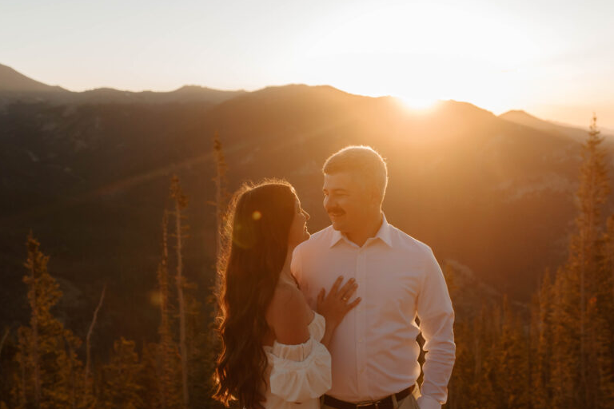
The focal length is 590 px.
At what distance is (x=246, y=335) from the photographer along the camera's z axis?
3.30 m

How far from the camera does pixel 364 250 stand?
150 inches

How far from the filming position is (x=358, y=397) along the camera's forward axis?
3710 millimetres

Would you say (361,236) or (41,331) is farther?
(41,331)

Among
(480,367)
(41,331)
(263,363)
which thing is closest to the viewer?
(263,363)

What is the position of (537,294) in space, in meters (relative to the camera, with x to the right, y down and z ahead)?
(27.40, 10.69, 69.50)

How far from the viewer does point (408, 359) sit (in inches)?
148

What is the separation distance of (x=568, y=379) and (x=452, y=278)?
7223 mm

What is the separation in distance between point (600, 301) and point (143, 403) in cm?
2751

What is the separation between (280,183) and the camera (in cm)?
357

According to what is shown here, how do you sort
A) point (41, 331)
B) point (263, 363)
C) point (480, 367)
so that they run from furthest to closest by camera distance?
point (480, 367) > point (41, 331) > point (263, 363)

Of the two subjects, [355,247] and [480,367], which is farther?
[480,367]

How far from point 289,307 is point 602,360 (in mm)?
29536

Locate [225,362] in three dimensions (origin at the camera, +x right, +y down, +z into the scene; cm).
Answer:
(-46, 91, 343)

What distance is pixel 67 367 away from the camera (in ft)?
104

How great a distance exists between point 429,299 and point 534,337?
5747 cm

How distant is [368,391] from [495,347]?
4578 centimetres

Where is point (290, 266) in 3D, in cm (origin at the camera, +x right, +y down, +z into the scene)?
(-10, 39, 374)

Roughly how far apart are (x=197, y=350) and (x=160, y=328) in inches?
156

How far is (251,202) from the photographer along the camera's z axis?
337cm

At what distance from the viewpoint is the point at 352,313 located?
3.74 meters

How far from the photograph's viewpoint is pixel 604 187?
1134 inches

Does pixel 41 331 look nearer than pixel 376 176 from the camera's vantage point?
No
